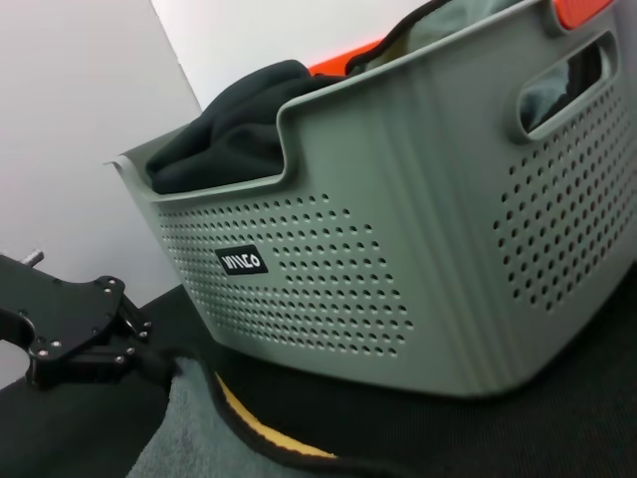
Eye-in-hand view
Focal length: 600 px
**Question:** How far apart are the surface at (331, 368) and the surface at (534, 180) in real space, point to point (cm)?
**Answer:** approx. 18.4 centimetres

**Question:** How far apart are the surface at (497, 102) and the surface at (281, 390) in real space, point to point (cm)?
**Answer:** approx. 25.9 centimetres

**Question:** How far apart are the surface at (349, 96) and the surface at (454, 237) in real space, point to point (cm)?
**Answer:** approx. 8.7 centimetres

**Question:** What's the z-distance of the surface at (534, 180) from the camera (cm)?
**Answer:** approx. 32.2 centimetres

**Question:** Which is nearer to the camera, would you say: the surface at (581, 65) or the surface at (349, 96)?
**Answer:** the surface at (349, 96)

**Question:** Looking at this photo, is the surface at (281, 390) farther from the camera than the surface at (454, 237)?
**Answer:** yep

